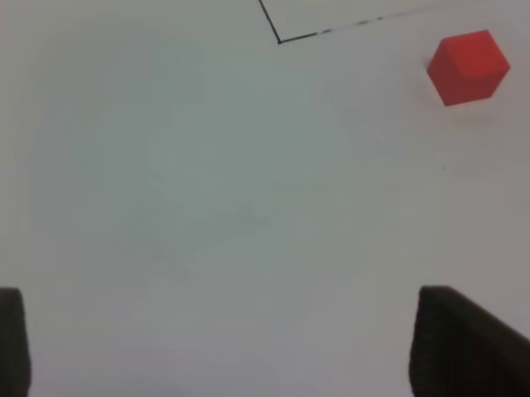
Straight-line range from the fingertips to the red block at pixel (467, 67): 40 centimetres.
